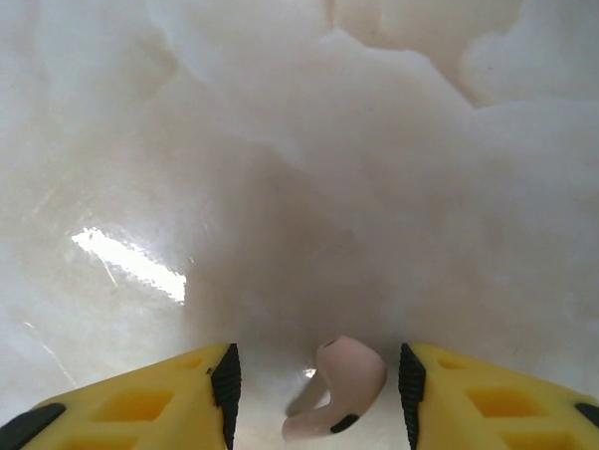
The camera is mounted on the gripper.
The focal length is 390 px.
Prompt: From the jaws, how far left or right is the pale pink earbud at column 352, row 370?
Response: right by 0.7 centimetres

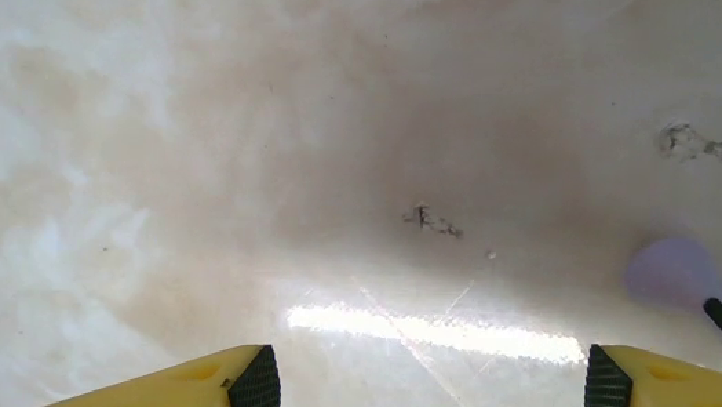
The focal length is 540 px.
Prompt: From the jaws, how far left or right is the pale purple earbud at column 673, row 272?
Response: right by 4.8 centimetres

